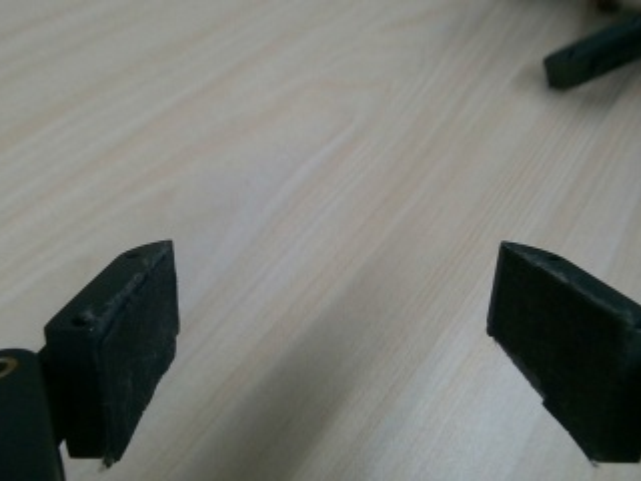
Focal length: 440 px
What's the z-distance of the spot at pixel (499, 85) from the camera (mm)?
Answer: Roughly 232 mm from the viewpoint.
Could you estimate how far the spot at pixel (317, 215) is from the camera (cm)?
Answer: The camera is 17.3 cm from the spot at pixel (317, 215).
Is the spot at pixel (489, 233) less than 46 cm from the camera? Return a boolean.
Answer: true
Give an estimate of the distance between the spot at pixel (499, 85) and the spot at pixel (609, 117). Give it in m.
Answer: roughly 0.061 m
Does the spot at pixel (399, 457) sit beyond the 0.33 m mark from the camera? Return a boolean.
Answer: false
